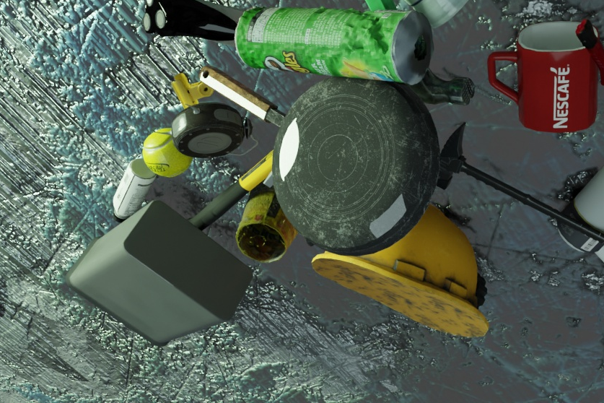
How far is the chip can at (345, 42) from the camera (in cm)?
69.3
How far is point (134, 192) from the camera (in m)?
0.947
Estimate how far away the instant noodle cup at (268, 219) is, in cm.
89.5
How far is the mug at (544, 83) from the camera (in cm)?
72.6
